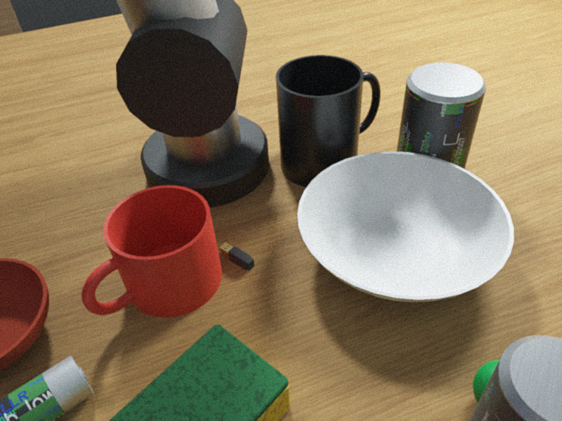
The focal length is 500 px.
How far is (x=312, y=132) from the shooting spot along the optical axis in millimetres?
485

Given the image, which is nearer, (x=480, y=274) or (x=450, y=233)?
(x=480, y=274)

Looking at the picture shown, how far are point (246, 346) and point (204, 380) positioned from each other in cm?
3.7

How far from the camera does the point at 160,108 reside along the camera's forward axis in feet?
1.467

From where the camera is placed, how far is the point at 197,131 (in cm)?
46.3

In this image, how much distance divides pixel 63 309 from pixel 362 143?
0.368m

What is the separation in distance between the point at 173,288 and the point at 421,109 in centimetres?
28.0

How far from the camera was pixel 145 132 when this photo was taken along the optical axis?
0.628m

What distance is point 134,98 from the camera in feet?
1.445

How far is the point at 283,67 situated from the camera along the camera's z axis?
505 mm

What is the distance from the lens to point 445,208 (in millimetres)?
482

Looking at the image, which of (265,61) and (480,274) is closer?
(480,274)

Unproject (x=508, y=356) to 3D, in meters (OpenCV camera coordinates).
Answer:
(0.109, 0.070, 0.237)

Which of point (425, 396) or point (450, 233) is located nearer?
point (425, 396)

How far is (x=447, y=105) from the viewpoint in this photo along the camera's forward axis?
17.84 inches

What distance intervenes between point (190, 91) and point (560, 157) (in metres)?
0.413

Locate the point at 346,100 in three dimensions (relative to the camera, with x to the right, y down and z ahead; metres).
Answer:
(0.062, -0.104, 0.468)
